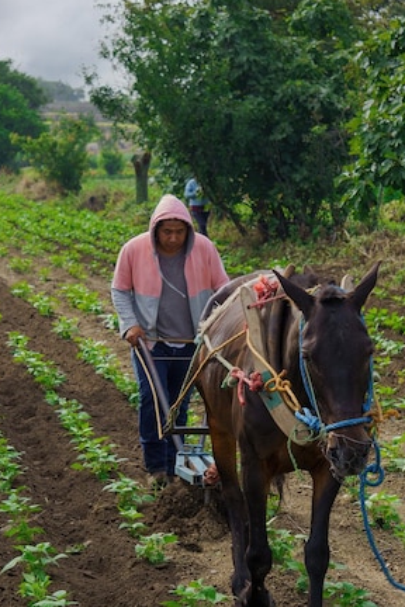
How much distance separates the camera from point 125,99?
74.1 feet

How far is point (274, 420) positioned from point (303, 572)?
1.21m

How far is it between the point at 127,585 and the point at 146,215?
19349mm

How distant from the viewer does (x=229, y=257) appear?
17.0 metres

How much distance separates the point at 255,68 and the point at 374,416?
13.5 meters

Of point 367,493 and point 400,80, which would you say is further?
point 400,80

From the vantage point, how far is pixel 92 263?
18334 mm

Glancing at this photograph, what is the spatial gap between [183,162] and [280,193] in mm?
1775

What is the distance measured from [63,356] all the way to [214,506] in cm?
521

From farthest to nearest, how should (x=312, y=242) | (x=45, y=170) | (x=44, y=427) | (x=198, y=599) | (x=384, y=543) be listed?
(x=45, y=170), (x=312, y=242), (x=44, y=427), (x=384, y=543), (x=198, y=599)

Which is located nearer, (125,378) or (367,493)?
(367,493)

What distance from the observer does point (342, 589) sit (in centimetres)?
498

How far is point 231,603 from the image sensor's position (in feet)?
16.8

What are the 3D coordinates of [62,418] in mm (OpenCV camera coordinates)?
(-1180, 964, 8544)

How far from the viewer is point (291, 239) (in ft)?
55.7

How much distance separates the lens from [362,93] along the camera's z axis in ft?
47.2

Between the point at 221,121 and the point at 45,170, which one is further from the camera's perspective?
the point at 45,170

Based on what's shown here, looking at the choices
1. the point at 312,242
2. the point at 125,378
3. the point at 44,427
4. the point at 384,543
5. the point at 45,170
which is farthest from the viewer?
the point at 45,170

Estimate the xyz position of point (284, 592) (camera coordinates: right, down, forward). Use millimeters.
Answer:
(426, 1493, 5286)

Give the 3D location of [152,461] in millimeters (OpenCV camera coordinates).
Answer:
(-339, 1073, 6897)

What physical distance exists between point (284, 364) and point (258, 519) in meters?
0.78

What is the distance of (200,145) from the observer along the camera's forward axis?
16.8m

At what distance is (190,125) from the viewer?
16.7m
